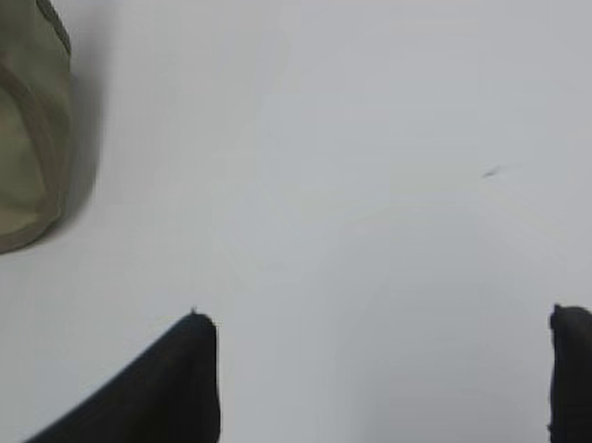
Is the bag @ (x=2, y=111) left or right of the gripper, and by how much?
19.2 cm to the left
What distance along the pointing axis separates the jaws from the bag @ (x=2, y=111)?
25.0 cm
